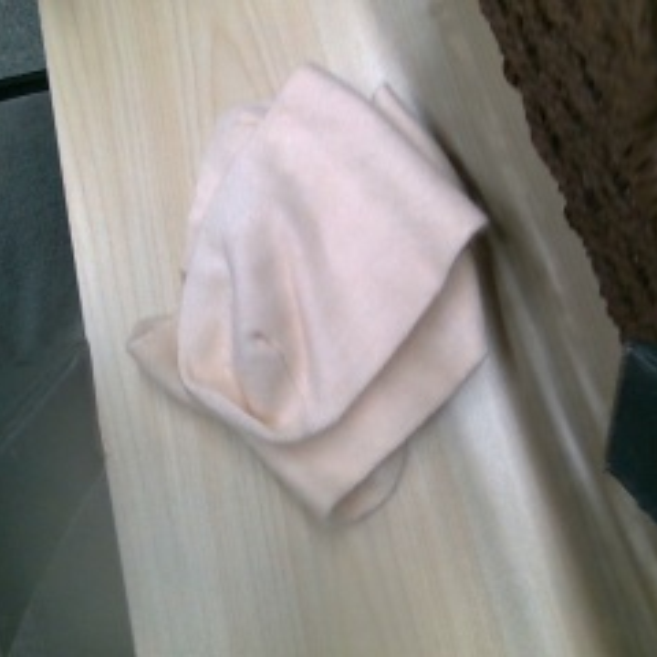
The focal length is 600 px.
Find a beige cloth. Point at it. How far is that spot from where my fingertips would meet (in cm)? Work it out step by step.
Where the fingertips would meet: pixel (344, 362), depth ≈ 11.2 cm
Beige cloth: pixel (321, 343), depth ≈ 17.1 cm
Ahead = object depth − fingertip depth = 17.1 − 11.2 = 5.9 cm
Right of the fingertips ≈ -0.2 cm
Down from the fingertips ≈ -0.2 cm
Straight-line distance = √(ahead² + right² + down²) = √(5.9² + (-0.2)² + (-0.2)²) = 5.9 cm
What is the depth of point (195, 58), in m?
0.23
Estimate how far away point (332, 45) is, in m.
0.22
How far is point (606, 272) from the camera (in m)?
0.17
